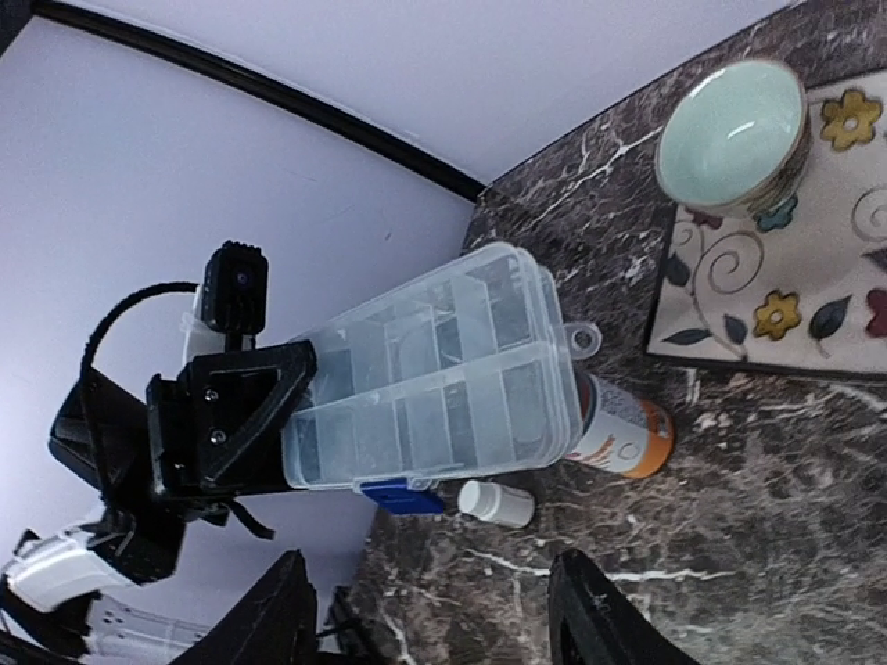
(1) Reading the objects left to right like words in a sentence, does the bottle at column 627, row 439 come before or after the blue latch at column 392, row 495?
(A) after
(B) before
Solution: A
(2) If the camera's far clipping plane were pulled steadily inward, which of the blue latch at column 392, row 495 or the bottle at column 627, row 439 would get clipped first?
(A) the bottle
(B) the blue latch
Solution: A
(3) With x increasing rightward, is the step dx from the image centre to the teal bowl at column 735, row 144 positive?
(A) yes
(B) no
Solution: A
(4) If the teal bowl at column 735, row 144 were shoved to the left across the picture, would it head toward the middle or the edge?
(A) the edge
(B) the middle
Solution: B
(5) Which way, left or right in the image, would the blue latch at column 392, row 495 be shoved if the bottle at column 627, row 439 were pushed straight into it?
(A) right
(B) left
Solution: B
